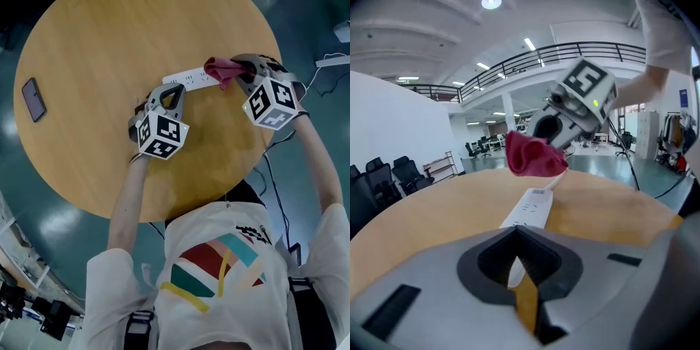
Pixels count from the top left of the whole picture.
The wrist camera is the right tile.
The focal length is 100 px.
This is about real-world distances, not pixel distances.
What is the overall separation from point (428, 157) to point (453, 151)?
728mm

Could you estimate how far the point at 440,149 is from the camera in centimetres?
216.5

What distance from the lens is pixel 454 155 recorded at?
8.342 feet

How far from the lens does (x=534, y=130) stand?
19.7cm

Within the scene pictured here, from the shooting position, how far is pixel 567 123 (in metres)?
0.169

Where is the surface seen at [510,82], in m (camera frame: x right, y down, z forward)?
(-0.413, -3.191, 2.825)

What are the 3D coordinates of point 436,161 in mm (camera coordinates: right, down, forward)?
(-2139, -332, 1991)

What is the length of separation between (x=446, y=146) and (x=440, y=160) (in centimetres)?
47.7

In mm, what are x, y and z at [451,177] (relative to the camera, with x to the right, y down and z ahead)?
(-2012, 65, 2407)

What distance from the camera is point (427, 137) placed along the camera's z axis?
1792 millimetres

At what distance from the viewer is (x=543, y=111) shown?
0.603 feet

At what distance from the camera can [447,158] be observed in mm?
2315

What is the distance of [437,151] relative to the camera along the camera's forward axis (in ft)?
6.821

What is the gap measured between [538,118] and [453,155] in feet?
10.261

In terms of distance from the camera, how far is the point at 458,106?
394.9cm
